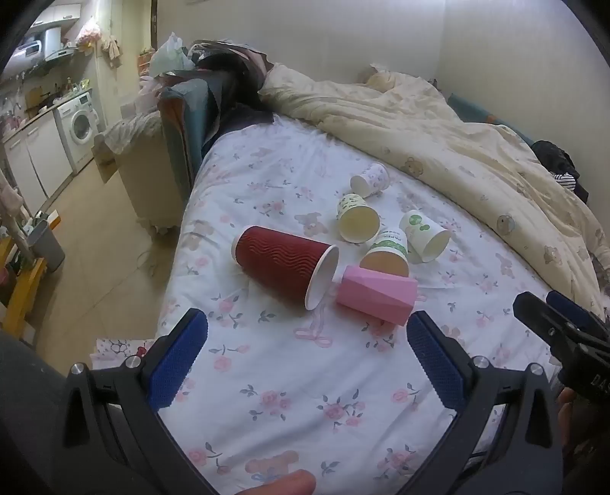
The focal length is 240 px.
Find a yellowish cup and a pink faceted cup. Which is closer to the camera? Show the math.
Yellowish cup: at (356, 219), depth ≈ 36.8 cm
Pink faceted cup: at (375, 295), depth ≈ 27.2 cm
Compare the depths: 27.2 < 36.8
Closer to the camera: pink faceted cup
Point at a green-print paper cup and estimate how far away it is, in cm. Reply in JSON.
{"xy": [387, 253], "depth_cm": 30.0}
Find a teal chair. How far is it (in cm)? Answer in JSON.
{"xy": [187, 114], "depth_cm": 41.2}
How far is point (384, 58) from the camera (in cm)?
120.2
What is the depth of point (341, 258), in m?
0.366
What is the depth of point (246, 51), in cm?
91.4
